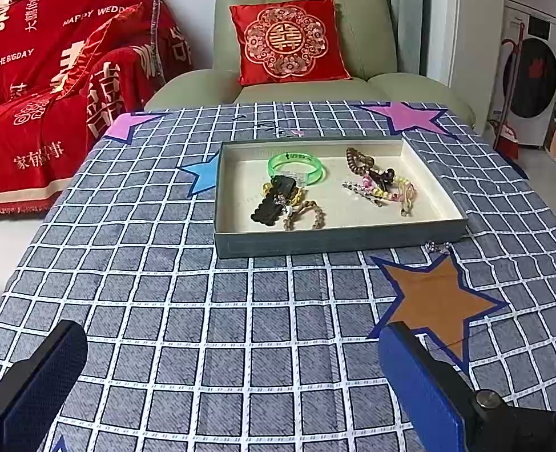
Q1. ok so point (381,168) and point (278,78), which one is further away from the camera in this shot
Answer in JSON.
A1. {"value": "point (278,78)"}

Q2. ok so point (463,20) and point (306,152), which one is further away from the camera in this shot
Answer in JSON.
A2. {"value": "point (463,20)"}

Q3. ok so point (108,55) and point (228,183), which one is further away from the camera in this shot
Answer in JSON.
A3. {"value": "point (108,55)"}

